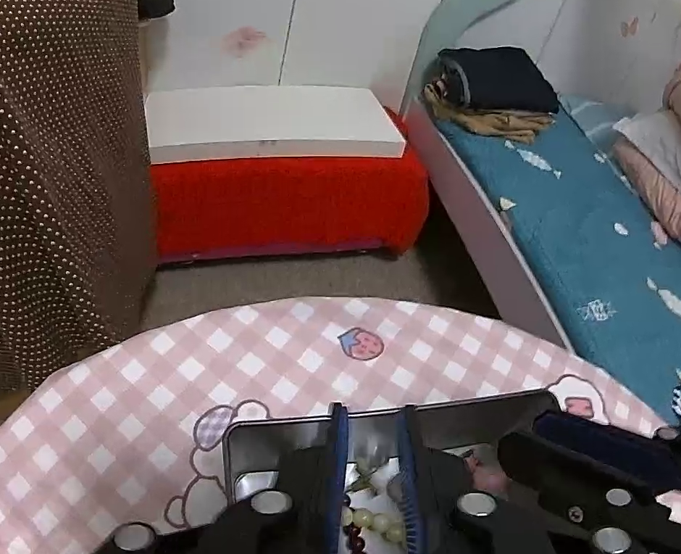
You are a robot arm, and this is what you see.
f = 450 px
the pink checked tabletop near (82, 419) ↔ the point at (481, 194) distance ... 35.6 in
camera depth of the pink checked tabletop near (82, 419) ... 8.0 in
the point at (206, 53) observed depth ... 40.8 in
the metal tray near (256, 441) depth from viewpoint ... 6.2 in
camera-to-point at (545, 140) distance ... 44.7 in
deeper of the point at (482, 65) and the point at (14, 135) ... The point at (482, 65)
